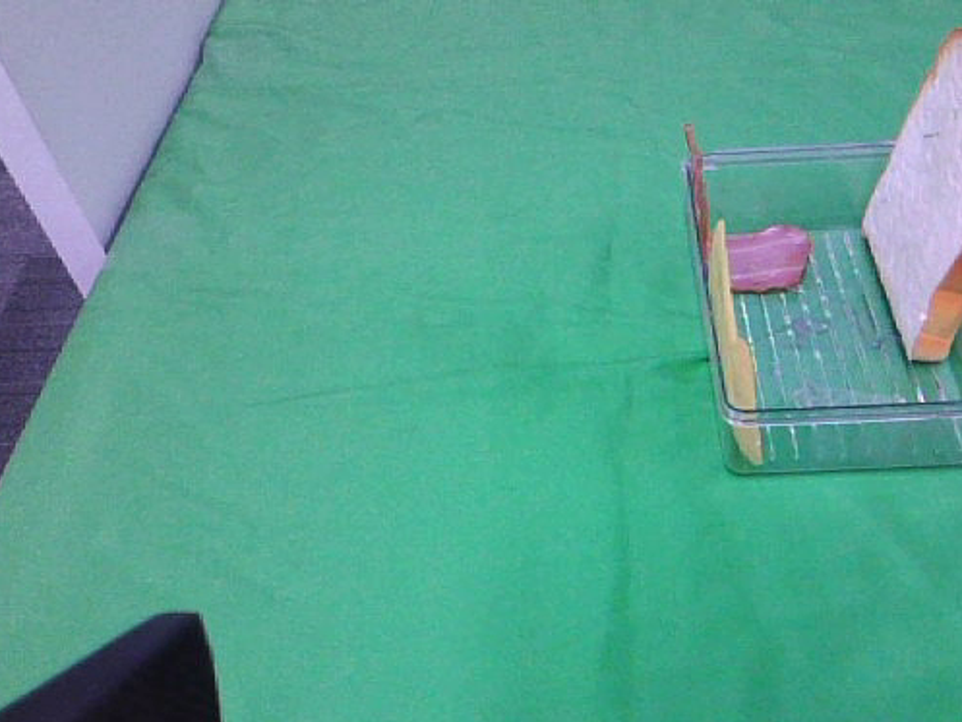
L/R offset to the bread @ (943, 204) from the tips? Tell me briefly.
It comes to 16.7 cm right.
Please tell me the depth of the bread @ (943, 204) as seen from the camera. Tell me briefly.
The depth is 44.6 cm.
